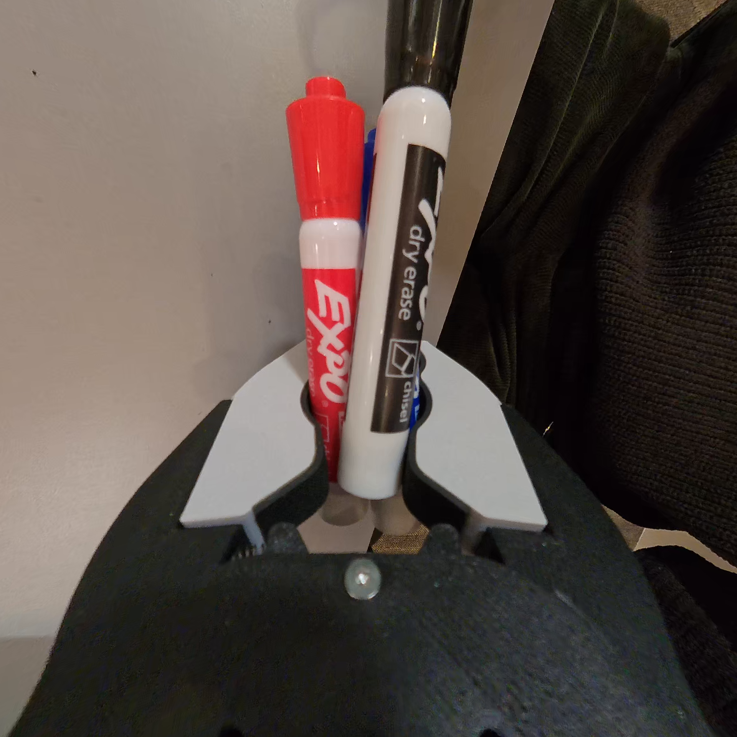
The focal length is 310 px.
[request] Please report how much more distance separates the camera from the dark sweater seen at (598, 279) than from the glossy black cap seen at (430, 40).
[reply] 148 millimetres
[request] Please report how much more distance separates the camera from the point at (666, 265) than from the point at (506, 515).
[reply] 133 millimetres
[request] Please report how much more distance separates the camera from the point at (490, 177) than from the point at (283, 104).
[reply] 37 millimetres
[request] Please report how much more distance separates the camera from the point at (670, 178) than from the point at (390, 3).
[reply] 141 millimetres
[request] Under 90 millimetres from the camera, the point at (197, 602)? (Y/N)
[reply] Y
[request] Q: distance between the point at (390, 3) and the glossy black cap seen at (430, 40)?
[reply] 14 millimetres
